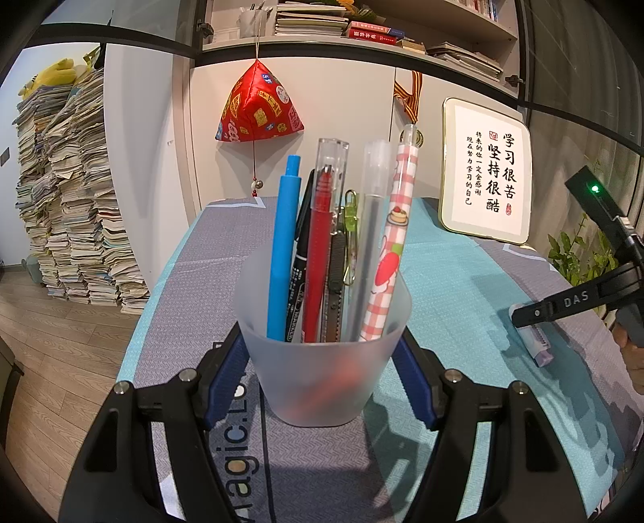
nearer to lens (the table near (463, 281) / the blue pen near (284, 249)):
The blue pen
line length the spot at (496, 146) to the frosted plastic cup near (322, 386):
45.3 cm
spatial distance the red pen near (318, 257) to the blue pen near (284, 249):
1.6 cm
